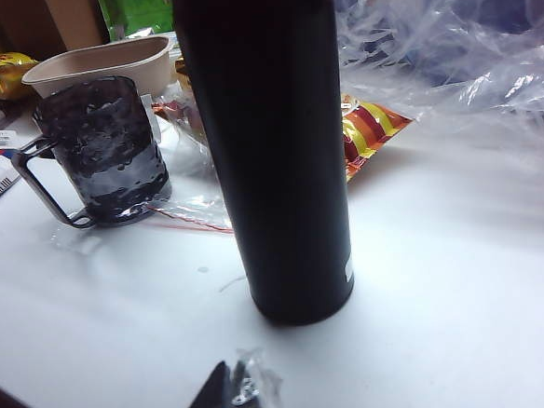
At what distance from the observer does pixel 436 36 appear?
1.187 ft

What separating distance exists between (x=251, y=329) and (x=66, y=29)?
21.83 inches

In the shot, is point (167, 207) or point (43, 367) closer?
point (43, 367)

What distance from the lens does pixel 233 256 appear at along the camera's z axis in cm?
29.6

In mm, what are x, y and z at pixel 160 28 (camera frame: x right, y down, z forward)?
(-189, -298, 719)

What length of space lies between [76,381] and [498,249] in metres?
0.259

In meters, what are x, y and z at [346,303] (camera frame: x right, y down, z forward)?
(0.043, 0.058, 0.249)

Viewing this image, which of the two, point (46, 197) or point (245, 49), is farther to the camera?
point (46, 197)

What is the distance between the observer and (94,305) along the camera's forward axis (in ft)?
0.927

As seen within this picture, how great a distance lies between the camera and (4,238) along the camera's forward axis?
1.179 feet

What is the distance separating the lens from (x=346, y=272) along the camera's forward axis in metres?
0.238

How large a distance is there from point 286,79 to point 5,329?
9.93 inches

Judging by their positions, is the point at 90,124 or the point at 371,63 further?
the point at 371,63

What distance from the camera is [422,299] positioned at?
243mm

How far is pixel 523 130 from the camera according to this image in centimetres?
35.0

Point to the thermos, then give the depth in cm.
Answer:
(271,144), 17.1 cm

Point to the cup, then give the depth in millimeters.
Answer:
(103,155), 309 millimeters

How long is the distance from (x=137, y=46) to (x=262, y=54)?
0.486 metres

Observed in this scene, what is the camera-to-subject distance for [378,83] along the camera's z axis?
0.442m
